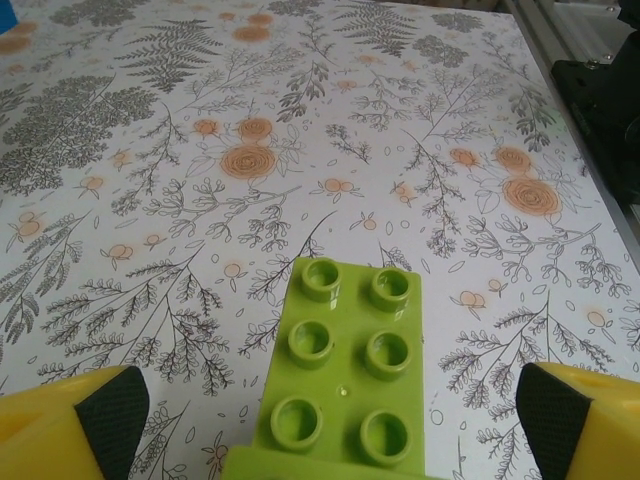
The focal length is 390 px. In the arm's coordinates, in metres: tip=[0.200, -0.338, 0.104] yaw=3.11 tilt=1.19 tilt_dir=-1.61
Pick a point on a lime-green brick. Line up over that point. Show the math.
Lime-green brick: pixel (345, 365)
Where the gripper would land: (330, 383)
Gap right in the image ≈ 0.003 m
Gap up in the image ≈ -0.003 m
Image right, in the arm's axes = (cos(yaw), sin(yaw)) = (cos(3.11), sin(3.11)) = (-1.000, 0.032)
Image up, in the arm's axes = (-sin(yaw), cos(yaw)) = (-0.032, -1.000)
Move = gap right × image right + gap up × image up = 0.003 × (-1.000, 0.032) + (-0.003) × (-0.032, -1.000) = (-0.003, 0.003) m
New position = tip + move = (0.200, -0.338) + (-0.003, 0.003) = (0.197, -0.335) m
Distance to move = √((-0.003)² + 0.003²) = 0.004 m
Lined up already (within 0.02 m)? 0.004 < 0.02, so yes
